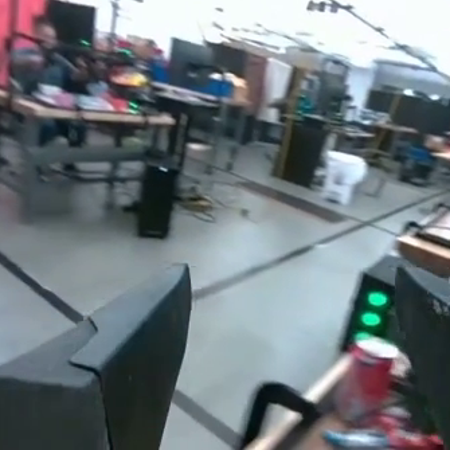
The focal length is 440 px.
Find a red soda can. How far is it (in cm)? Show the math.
Position in the image: (367, 382)
Edge pixels: (352, 422), (382, 339)
Apparent size = sqrt((382 - 352)^2 + (422 - 339)^2) = 88 px
True size: about 12.6 cm
Depth = focal length * true size / apparent size = 440 * 12.6 / 88 = 63.0 cm
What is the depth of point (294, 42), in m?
5.477
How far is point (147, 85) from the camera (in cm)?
403.7
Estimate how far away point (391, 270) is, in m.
2.219
